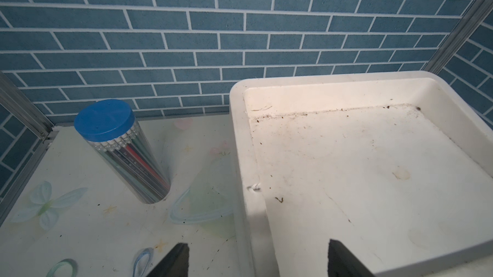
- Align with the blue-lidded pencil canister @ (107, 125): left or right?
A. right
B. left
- B. left
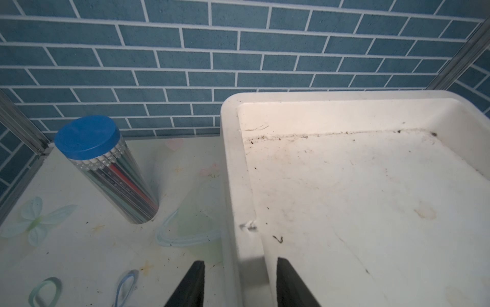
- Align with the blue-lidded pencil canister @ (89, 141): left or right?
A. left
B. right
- A. left
